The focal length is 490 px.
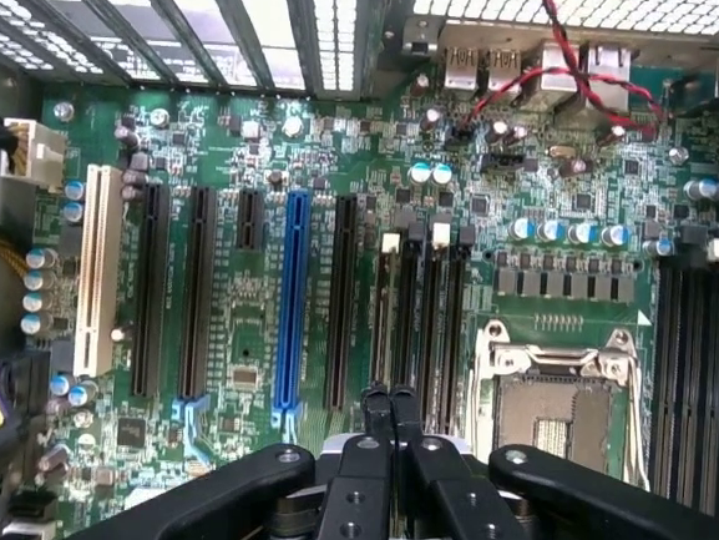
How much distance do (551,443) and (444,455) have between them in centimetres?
12.8

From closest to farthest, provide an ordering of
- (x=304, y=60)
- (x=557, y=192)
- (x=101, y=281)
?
(x=304, y=60) → (x=101, y=281) → (x=557, y=192)

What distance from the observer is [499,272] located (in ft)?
0.69

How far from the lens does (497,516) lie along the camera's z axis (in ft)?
0.26

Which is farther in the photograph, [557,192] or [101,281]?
[557,192]

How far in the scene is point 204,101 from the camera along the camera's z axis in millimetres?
212

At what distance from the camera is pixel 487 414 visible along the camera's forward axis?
21.4 centimetres

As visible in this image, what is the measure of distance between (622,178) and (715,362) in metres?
0.09

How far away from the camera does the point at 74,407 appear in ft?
0.69

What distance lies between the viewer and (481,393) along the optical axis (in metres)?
0.21

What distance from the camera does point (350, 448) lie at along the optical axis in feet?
0.36

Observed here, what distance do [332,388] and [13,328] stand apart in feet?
0.45

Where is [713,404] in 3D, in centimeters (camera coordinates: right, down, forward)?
(15.5, 5.9, 21.6)

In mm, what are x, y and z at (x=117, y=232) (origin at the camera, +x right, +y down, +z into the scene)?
(-103, -16, 205)

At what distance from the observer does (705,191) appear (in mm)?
210

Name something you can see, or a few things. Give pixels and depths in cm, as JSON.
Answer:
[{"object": "processor socket", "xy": [550, 398], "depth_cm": 21.4}, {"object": "ram", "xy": [384, 323], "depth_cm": 21.1}]

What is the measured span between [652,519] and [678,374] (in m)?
0.17
